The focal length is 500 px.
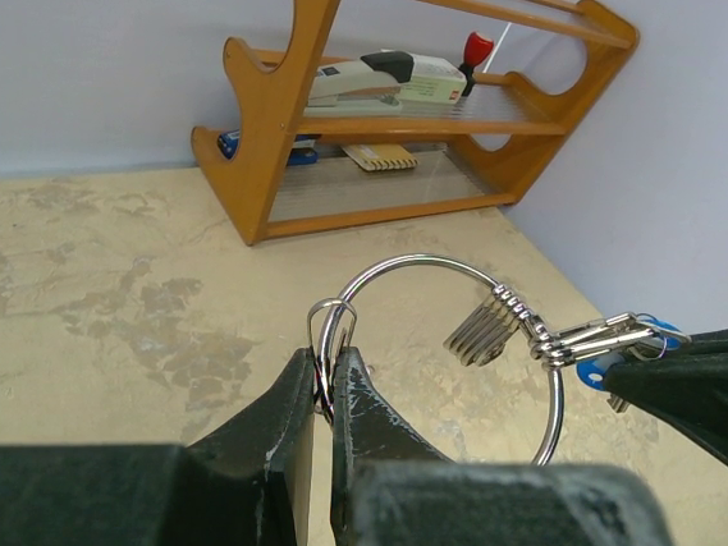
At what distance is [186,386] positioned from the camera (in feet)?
1.361

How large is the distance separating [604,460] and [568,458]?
4.6cm

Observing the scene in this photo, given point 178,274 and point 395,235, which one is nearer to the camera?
point 178,274

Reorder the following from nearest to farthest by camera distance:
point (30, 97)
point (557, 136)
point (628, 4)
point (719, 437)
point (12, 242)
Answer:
1. point (719, 437)
2. point (12, 242)
3. point (30, 97)
4. point (628, 4)
5. point (557, 136)

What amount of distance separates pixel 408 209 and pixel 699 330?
0.412m

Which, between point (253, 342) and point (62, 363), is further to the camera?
point (253, 342)

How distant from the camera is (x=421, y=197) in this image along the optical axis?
749 millimetres

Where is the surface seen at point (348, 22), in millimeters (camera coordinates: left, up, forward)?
(20, 320, 634)

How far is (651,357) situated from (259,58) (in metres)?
0.481

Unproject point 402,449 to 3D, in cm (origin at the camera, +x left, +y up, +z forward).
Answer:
(-0.6, -2.8, 7.7)

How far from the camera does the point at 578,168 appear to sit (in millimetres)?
746

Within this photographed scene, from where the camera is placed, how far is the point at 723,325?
62.7 cm

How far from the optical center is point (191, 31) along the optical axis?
0.537 m

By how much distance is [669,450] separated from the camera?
558 mm

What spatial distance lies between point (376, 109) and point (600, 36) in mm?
301

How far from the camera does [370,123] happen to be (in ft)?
1.701

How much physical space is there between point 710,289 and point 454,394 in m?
0.381

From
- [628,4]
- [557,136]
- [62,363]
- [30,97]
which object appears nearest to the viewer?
[62,363]

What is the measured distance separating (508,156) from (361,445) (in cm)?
81.2

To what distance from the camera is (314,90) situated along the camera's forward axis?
47.2cm

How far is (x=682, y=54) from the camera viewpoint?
2.030ft

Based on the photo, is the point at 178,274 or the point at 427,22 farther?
the point at 427,22

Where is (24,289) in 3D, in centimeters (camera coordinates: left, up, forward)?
(29.6, -1.4, 42.5)
